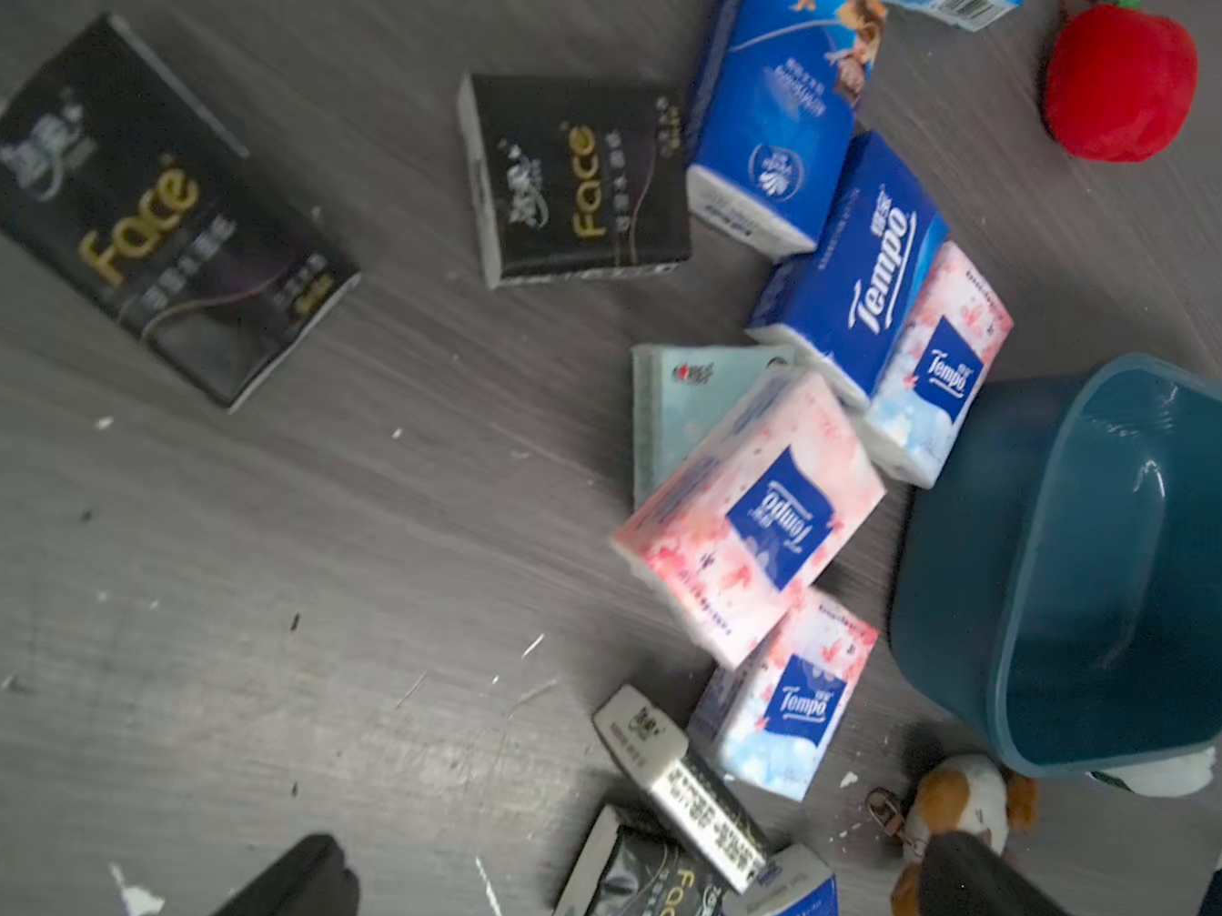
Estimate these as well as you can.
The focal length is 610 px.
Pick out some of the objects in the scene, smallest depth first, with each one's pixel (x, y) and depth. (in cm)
pink tissue pack: [733, 539], 17.1 cm
blue tissue pack: [779, 84], 18.4 cm
blue tissue pack: [843, 306], 21.0 cm
pink tissue pack: [769, 723], 22.7 cm
pink tissue pack: [947, 345], 23.6 cm

